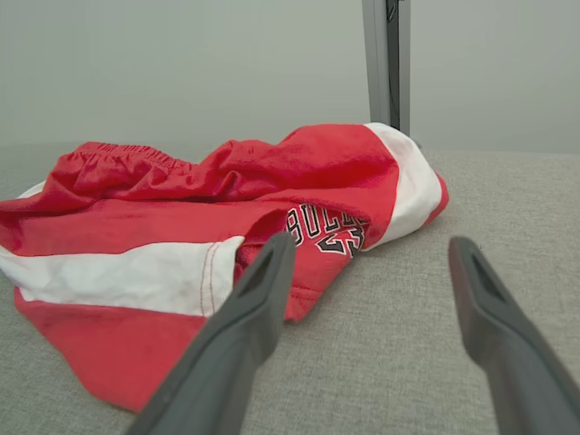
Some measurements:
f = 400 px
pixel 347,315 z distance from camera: 21 centimeters
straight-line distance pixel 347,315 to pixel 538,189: 20 centimeters
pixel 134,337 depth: 21 centimeters
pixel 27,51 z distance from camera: 88 centimeters
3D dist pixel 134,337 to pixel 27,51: 89 centimeters
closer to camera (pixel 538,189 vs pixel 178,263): Pixel 178,263
